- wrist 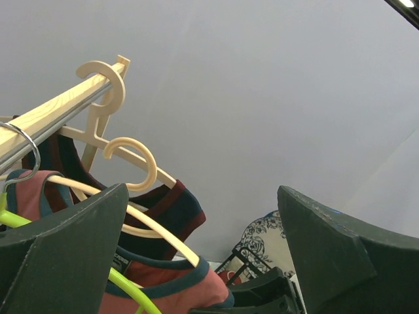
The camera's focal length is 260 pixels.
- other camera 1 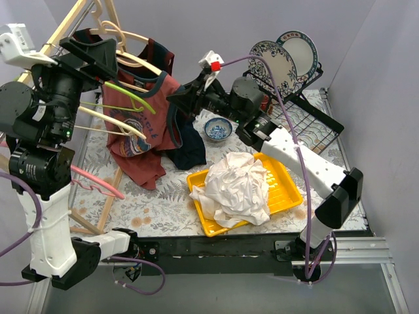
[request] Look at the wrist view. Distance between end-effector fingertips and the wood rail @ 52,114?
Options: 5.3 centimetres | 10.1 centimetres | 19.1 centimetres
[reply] 19.1 centimetres
